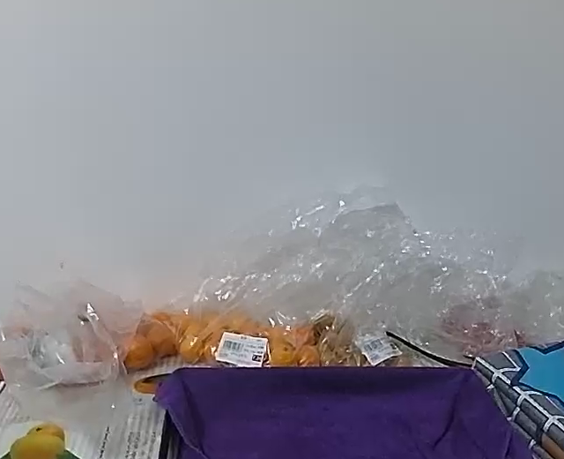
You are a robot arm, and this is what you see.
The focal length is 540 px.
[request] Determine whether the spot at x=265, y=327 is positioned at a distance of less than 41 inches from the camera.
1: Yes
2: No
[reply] 1
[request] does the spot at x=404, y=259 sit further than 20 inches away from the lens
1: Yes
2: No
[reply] 1
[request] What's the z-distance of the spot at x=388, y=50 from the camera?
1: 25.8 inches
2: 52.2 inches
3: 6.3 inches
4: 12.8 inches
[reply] 1
